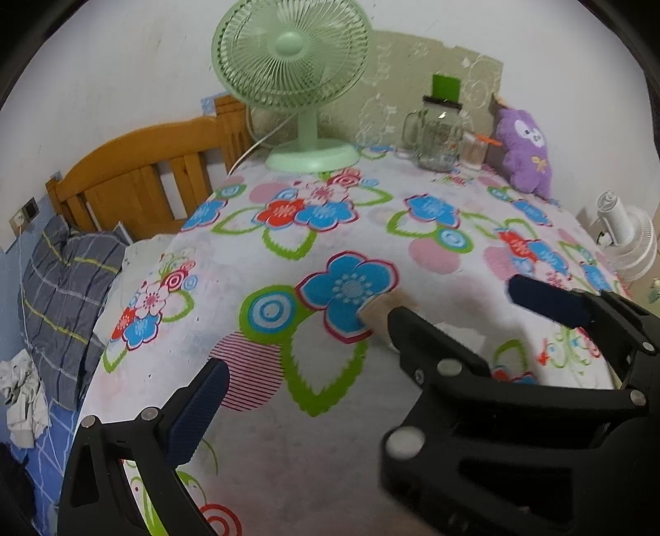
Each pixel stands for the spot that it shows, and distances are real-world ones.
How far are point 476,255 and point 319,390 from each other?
20.8 centimetres

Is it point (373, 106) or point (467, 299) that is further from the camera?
point (373, 106)

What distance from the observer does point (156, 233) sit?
0.648 meters

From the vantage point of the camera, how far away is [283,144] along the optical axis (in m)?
0.437

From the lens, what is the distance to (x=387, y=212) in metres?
0.290

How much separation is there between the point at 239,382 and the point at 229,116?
20.46 inches

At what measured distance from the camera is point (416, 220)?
278mm

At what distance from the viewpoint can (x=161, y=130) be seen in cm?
41.9

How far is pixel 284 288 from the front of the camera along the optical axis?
206mm

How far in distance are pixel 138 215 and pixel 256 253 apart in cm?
66.6

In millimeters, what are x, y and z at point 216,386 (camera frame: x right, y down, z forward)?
(-51, 43, 96)

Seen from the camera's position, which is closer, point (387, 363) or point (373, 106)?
point (387, 363)

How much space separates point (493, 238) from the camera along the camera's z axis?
0.261 metres

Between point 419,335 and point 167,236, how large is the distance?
1.613ft

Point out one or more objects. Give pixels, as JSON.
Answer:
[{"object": "white fan", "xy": [631, 243]}]

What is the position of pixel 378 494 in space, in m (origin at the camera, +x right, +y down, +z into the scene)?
(0.025, 0.112, 0.102)

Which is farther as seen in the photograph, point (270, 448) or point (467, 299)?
point (467, 299)

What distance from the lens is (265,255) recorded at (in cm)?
23.5
